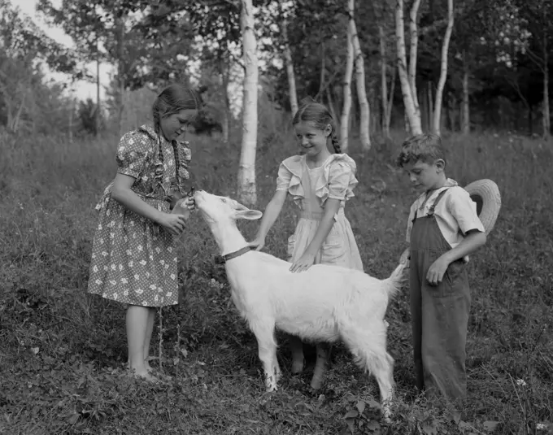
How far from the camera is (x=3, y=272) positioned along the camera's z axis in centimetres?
509

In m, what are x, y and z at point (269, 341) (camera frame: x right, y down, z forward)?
(-0.05, 0.85, 3.87)

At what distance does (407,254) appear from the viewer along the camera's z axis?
3943 mm

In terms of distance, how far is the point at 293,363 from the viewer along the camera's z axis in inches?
174

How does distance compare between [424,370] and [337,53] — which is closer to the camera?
[424,370]

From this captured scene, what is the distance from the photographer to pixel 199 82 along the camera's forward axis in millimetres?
18562

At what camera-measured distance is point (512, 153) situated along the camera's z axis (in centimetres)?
1134

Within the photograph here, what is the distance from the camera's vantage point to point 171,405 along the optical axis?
3529mm

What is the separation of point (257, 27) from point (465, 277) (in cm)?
911

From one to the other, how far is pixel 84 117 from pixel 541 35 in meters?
26.9

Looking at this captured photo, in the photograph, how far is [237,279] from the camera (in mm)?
3881

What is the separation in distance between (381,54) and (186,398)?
13.9 metres

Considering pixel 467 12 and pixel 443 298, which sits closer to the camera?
pixel 443 298

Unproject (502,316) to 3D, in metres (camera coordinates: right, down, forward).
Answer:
(2.20, 0.96, 5.46)

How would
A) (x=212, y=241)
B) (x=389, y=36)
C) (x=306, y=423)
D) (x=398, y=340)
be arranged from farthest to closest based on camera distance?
1. (x=389, y=36)
2. (x=212, y=241)
3. (x=398, y=340)
4. (x=306, y=423)

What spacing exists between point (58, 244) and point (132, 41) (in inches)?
425

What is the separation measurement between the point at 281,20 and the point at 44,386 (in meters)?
9.39

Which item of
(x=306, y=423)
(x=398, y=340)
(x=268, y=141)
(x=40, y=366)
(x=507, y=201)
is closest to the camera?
(x=306, y=423)

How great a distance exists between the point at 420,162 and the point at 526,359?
6.38 feet

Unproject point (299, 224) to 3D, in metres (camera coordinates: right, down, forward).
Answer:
(0.18, 0.05, 4.29)

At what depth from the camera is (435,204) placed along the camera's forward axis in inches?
142

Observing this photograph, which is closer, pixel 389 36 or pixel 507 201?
pixel 507 201

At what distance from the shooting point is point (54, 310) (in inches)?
189
